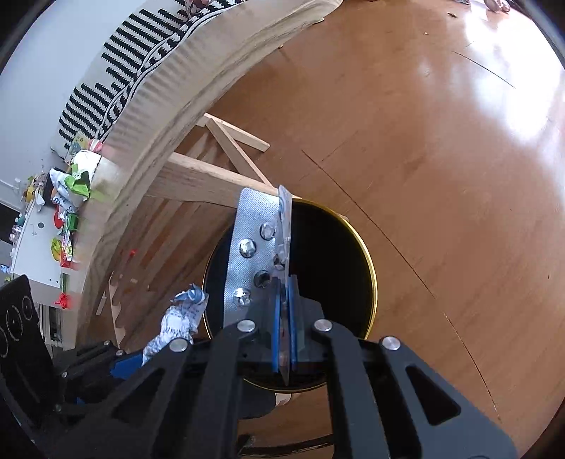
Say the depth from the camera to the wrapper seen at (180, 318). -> 0.13 m
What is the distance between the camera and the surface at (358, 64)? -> 0.69 m
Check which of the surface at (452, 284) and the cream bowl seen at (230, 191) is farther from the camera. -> not found
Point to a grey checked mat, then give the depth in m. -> not in frame
